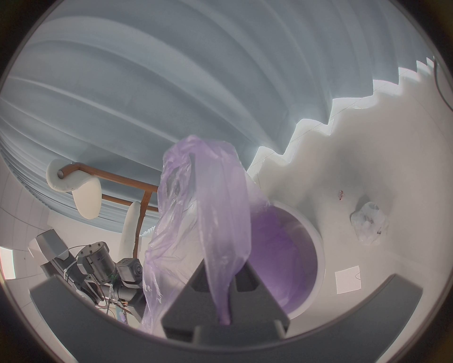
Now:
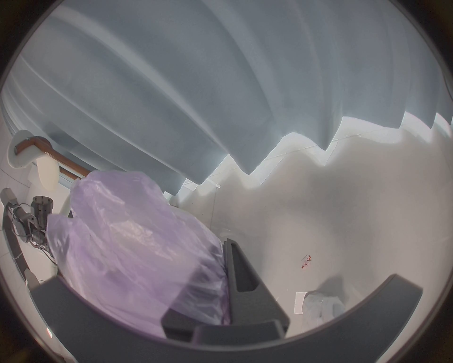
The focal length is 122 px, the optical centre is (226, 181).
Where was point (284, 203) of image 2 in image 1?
[313, 165]
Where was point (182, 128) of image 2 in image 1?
[228, 132]
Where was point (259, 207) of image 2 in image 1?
[296, 174]
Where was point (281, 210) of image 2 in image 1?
[312, 170]
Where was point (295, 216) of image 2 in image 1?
[323, 170]
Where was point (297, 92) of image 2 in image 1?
[302, 93]
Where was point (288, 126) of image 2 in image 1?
[299, 115]
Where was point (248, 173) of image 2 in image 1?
[282, 154]
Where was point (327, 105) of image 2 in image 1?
[321, 97]
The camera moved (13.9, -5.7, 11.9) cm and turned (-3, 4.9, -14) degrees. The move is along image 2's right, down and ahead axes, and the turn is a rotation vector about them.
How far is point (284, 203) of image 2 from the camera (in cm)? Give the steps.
Match in image 1: (313, 165)
Lens distortion: too large to triangulate
Depth ≈ 28.1 cm
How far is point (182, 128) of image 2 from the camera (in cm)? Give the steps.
Match in image 1: (228, 132)
Lens distortion: too large to triangulate
Depth ≈ 31.1 cm
